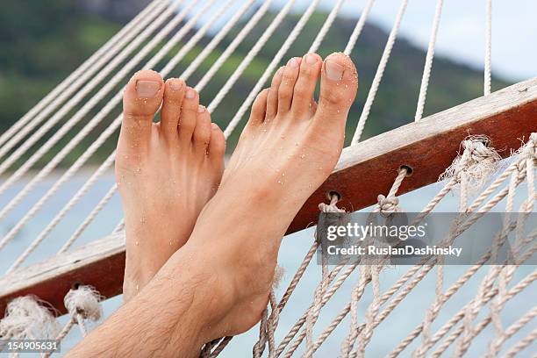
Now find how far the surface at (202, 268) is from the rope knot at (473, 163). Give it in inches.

9.7

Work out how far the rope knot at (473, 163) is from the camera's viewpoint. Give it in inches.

36.6

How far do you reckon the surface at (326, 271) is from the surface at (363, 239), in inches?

1.6

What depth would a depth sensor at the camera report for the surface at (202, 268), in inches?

35.2

